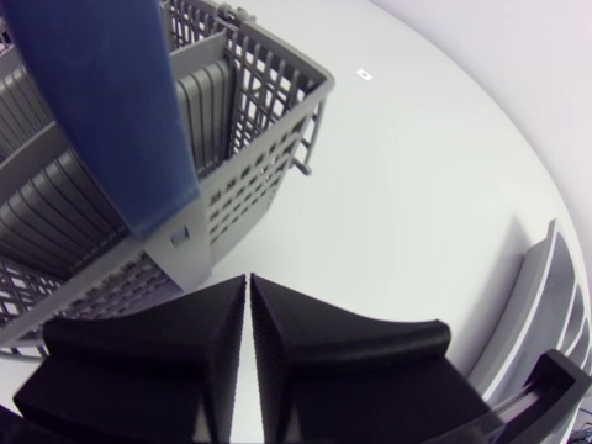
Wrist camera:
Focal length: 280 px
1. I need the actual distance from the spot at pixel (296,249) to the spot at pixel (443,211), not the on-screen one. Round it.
6 inches.
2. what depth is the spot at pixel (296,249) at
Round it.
8 inches.
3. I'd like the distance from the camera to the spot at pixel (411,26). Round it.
17 inches.
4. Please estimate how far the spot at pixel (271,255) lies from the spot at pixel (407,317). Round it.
5 inches.
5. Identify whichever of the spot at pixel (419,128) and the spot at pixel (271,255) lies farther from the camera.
The spot at pixel (419,128).
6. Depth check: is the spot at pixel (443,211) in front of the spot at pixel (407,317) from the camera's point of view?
Nope.
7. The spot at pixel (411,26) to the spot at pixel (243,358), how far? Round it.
23 inches.
